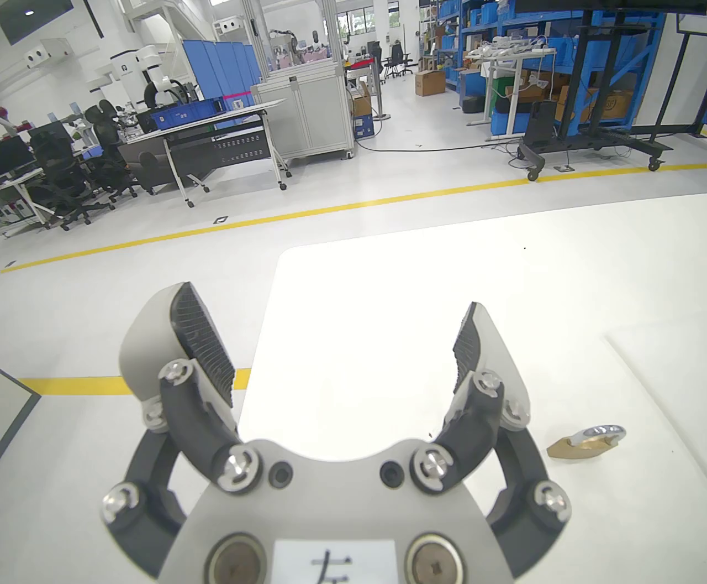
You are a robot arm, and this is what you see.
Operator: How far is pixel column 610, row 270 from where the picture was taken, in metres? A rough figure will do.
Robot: 0.35 metres
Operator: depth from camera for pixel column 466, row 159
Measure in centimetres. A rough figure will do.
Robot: 241 centimetres
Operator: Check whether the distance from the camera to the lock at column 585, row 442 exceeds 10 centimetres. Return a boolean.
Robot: true
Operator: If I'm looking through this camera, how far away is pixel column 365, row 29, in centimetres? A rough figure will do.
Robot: 504 centimetres
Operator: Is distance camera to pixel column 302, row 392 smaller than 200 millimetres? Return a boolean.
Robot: false
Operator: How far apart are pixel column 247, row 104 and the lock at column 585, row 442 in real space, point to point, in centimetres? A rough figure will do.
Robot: 394 centimetres
